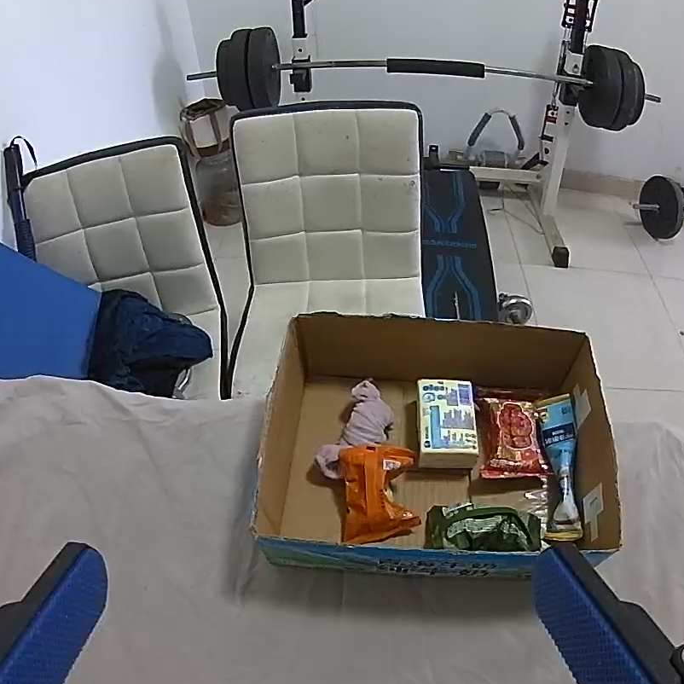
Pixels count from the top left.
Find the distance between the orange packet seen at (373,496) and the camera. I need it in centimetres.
48.1cm

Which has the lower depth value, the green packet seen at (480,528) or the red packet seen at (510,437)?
The green packet

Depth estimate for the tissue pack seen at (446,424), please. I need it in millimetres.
524mm

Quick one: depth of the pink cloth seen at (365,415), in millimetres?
537mm

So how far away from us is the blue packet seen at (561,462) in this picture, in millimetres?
497mm

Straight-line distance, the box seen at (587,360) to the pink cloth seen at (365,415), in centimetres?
24.5cm

